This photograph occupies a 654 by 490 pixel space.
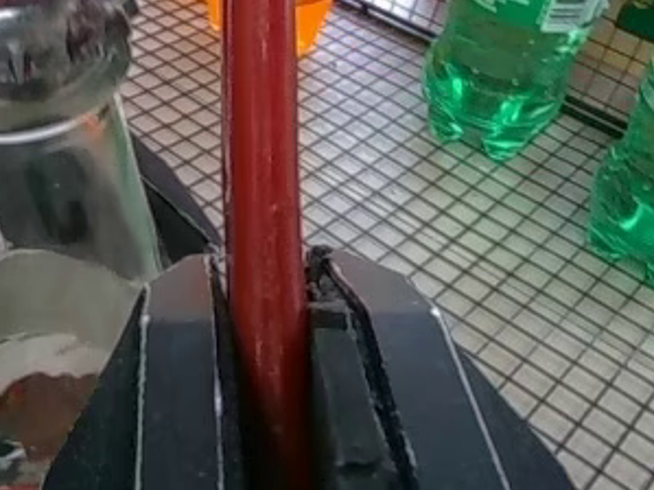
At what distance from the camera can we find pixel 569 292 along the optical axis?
34.6 cm

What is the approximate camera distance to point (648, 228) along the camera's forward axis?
1.122 ft

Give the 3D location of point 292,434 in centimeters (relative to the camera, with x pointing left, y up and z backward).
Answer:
(0.3, -1.5, -7.1)

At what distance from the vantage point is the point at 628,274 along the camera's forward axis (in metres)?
0.36

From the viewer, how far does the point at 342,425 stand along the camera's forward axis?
0.216 feet

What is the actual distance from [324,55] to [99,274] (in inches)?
13.14

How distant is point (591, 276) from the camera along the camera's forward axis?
356mm

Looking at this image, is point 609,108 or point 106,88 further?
point 609,108

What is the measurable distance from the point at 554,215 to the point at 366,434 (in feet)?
1.07

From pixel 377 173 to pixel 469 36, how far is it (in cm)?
6.7

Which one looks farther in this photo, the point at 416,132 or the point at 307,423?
the point at 416,132

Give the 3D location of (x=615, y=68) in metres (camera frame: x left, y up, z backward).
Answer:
(-0.138, 0.086, -0.444)

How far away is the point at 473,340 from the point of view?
1.034ft

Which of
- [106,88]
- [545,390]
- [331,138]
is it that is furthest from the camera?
[331,138]

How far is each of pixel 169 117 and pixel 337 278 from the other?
29.8 centimetres

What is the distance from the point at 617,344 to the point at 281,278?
280 mm

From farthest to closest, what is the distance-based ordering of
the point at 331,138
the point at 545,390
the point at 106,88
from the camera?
the point at 331,138, the point at 545,390, the point at 106,88

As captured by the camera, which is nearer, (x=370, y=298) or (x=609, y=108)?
(x=370, y=298)

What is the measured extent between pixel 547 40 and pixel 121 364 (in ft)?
1.02

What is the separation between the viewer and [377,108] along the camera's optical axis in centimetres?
41.0

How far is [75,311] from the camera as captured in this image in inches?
4.71

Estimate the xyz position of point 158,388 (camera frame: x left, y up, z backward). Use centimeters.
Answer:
(1.3, -1.1, -6.8)

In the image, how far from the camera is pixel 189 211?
0.15m
